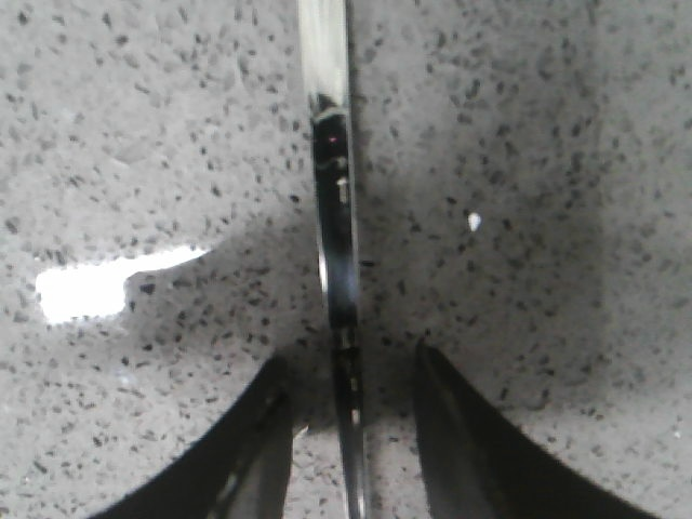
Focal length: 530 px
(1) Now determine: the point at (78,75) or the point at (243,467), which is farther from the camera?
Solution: the point at (78,75)
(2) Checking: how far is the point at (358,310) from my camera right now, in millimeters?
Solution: 119 mm
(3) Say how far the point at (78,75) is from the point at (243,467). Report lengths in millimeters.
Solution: 81 mm
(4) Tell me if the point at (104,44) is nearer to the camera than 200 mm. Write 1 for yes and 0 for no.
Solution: 1
